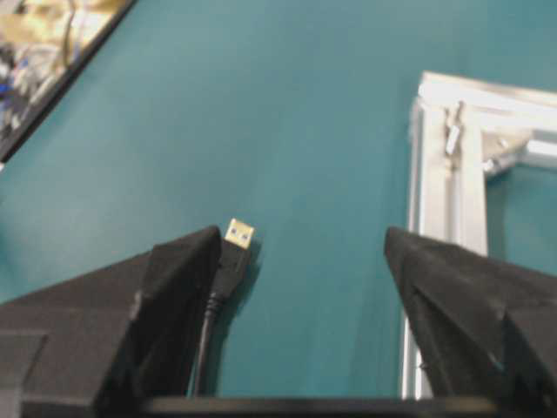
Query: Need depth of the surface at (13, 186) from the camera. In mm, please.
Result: 291
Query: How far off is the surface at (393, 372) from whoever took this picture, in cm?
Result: 23.7
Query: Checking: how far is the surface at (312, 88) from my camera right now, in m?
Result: 0.356
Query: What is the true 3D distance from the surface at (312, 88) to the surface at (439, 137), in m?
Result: 0.095
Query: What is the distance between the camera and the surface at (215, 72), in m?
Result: 0.360
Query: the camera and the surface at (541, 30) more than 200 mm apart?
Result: yes
